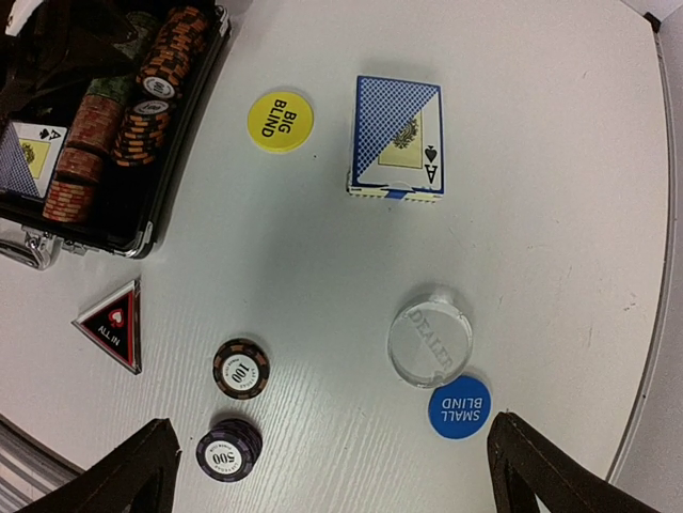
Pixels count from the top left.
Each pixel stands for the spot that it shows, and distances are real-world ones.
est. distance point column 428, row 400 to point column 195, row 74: 29.3 centimetres
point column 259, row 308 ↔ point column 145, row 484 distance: 17.8 centimetres
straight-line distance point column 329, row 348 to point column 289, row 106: 18.2 centimetres
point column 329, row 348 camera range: 25.2 centimetres
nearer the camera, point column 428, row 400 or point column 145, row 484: Point column 145, row 484
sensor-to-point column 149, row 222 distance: 22.5 centimetres
